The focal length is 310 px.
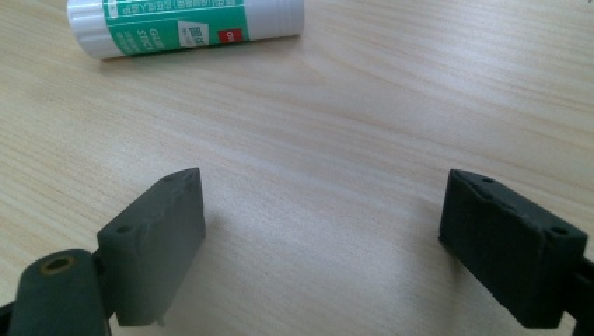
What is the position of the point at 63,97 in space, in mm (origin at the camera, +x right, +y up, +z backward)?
(-101, 31, -131)

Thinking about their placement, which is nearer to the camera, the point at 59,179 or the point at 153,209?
the point at 153,209

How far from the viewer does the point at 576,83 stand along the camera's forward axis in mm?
134

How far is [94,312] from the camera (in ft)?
0.141

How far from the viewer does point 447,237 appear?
0.321 ft

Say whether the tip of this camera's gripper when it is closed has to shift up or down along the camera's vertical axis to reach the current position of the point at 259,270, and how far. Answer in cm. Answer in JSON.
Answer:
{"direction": "down", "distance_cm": 2.6}

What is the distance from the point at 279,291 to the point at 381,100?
0.087m

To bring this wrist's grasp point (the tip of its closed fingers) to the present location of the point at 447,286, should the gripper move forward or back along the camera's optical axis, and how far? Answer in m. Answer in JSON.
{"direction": "back", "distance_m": 0.018}

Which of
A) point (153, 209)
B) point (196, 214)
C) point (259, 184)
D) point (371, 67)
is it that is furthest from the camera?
point (371, 67)

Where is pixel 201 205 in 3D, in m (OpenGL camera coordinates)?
(-0.028, -0.011, -0.091)

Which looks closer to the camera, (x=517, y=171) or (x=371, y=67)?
(x=517, y=171)

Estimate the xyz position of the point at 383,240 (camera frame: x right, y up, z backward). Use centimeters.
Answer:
(2.9, -2.4, -10.1)

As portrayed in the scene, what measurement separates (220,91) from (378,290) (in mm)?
100

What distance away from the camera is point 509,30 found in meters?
0.152

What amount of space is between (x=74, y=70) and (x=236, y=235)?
11.2 centimetres

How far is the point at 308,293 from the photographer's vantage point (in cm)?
9.4

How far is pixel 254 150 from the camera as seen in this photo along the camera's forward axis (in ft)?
0.387

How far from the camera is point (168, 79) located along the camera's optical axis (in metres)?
0.136

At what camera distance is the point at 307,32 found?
150mm

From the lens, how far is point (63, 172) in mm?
113

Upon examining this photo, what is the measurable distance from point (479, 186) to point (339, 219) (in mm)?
44

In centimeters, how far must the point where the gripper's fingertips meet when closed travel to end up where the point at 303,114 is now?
3.3

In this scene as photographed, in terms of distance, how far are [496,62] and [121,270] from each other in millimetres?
166

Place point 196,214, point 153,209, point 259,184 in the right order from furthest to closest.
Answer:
point 259,184, point 196,214, point 153,209

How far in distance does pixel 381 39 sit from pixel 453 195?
0.311 feet

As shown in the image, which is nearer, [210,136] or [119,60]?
[210,136]

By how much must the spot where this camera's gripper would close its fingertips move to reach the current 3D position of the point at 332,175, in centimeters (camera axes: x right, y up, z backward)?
(0.5, 0.4, -0.1)
